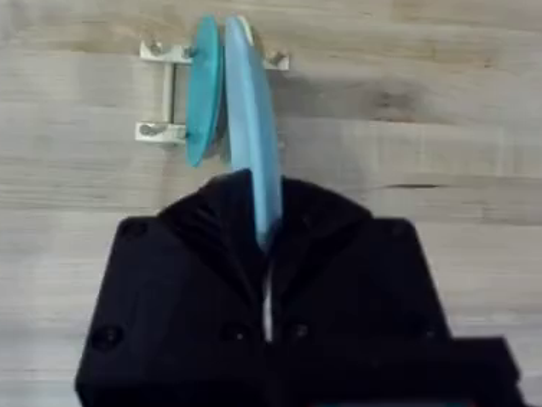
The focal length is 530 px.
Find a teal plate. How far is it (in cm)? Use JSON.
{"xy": [207, 104], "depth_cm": 35.2}
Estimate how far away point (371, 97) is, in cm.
47.7
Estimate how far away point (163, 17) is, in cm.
45.5
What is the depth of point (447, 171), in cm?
48.7
